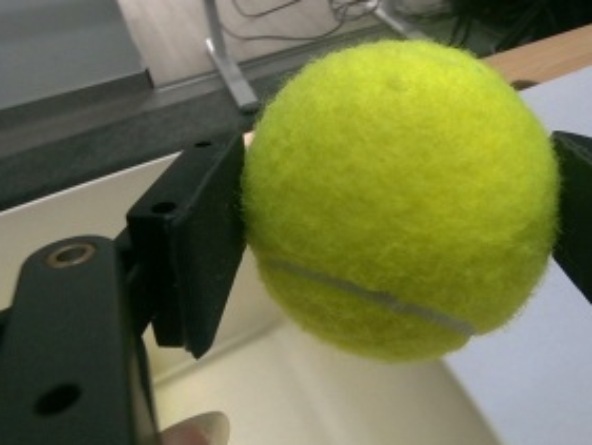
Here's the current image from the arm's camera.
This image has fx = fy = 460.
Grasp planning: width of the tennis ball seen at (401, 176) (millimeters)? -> approx. 68 mm
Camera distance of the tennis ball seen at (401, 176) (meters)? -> approx. 0.09 m
